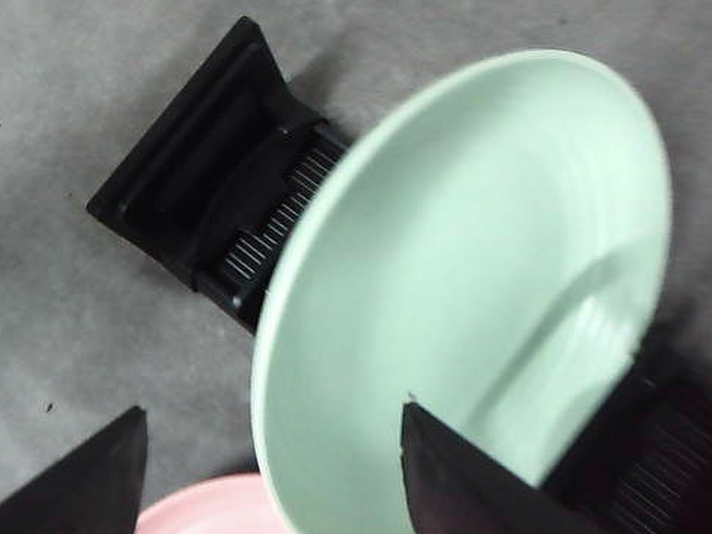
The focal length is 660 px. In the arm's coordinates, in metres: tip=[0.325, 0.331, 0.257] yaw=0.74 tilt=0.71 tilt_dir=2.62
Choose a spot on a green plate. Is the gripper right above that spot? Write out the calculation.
Green plate: at (478, 287)
Spot straight below the gripper: (362, 452)
Offset right in the image ≈ 0.047 m
Offset up in the image ≈ 0.064 m
Image right, in the arm's axes = (cos(yaw), sin(yaw)) = (cos(0.74), sin(0.74)) = (0.738, 0.674)
Image up, in the arm's axes = (-sin(yaw), cos(yaw)) = (-0.674, 0.738)
Move = offset right × image right + offset up × image up = 0.047 × (0.738, 0.674) + 0.064 × (-0.674, 0.738) = (-0.008, 0.079) m
Goal = tip + move = (0.325, 0.331) + (-0.008, 0.079) = (0.317, 0.410) m
Length of the move = √((-0.008)² + 0.079²) = 0.079 m
Lined up (within 0.02 m)? 0.079 ≥ 0.02, so no
